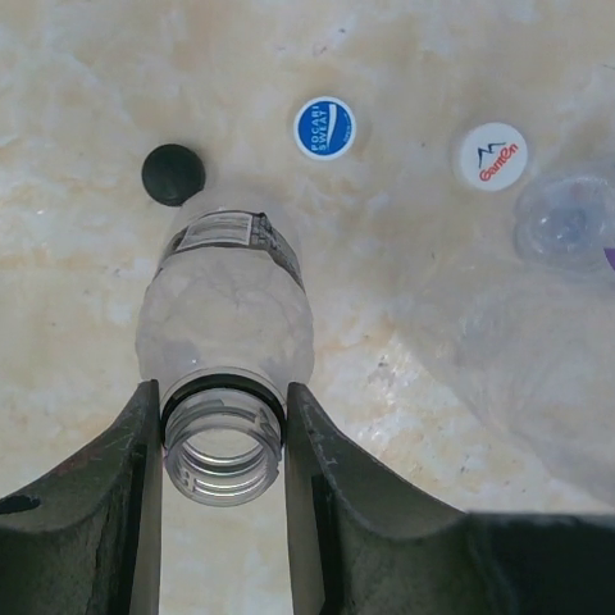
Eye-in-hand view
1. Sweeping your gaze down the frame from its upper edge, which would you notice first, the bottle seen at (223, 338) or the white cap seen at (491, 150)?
the white cap
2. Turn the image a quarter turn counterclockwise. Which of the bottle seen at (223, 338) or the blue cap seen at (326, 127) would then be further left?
the blue cap
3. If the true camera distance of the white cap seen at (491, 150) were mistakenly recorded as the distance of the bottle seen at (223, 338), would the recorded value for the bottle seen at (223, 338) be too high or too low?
too high
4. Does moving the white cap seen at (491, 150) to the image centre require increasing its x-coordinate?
no
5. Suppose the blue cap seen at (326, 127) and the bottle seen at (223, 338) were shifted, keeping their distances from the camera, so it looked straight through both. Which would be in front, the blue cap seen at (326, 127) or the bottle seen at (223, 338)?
the bottle
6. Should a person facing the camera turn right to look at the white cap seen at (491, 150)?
no
